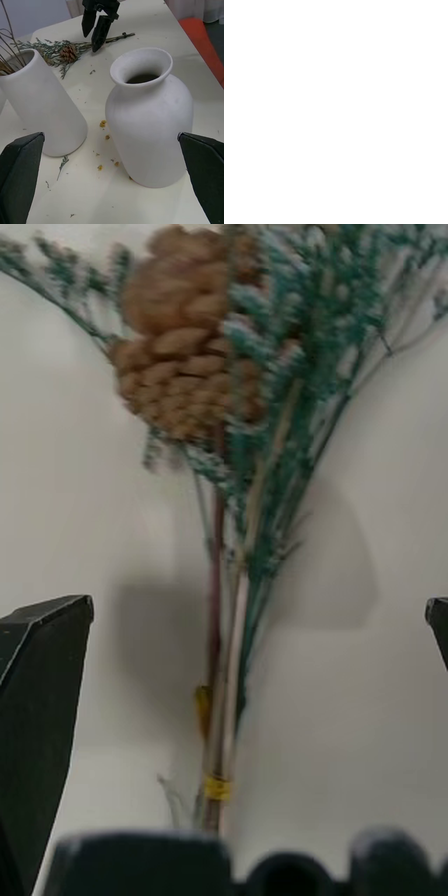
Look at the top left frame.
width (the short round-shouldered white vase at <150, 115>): 7.1 centimeters
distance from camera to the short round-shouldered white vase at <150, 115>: 15.1 centimeters
